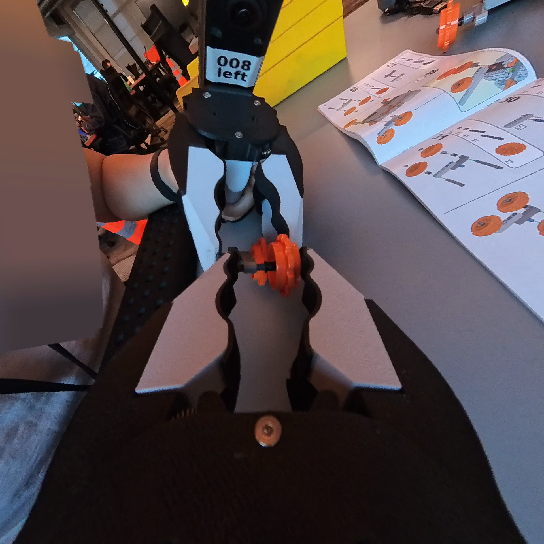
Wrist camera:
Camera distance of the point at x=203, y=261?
Roughly 14.7 cm.
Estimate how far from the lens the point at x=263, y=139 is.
I'd estimate 17.7 cm.
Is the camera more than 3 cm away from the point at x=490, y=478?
yep
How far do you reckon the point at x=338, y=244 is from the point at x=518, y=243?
It comes to 10.1 cm.
